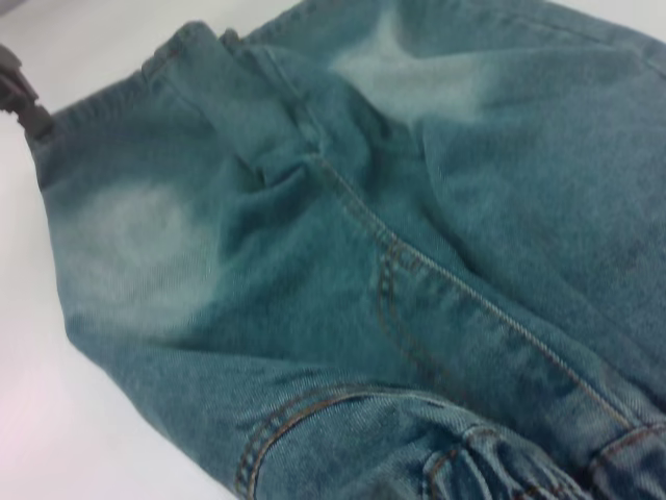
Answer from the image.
Q1. Tell me which of the surface at (x=634, y=302) and the surface at (x=318, y=209) is more distant from the lens.
A. the surface at (x=318, y=209)
B. the surface at (x=634, y=302)
A1. A.

Q2. What is the range offset of the surface at (x=90, y=173) behind the surface at (x=204, y=192)?
A. 18 millimeters
B. 9 millimeters
C. 33 millimeters
D. 60 millimeters
A2. D.

Q3. Say which is nearer to the lens: the surface at (x=137, y=49) or the surface at (x=374, y=124).
A. the surface at (x=374, y=124)
B. the surface at (x=137, y=49)
A3. A.

Q4. what's the real distance the surface at (x=634, y=302) to the surface at (x=90, y=173)
A. 219 millimeters
B. 369 millimeters
A4. B.

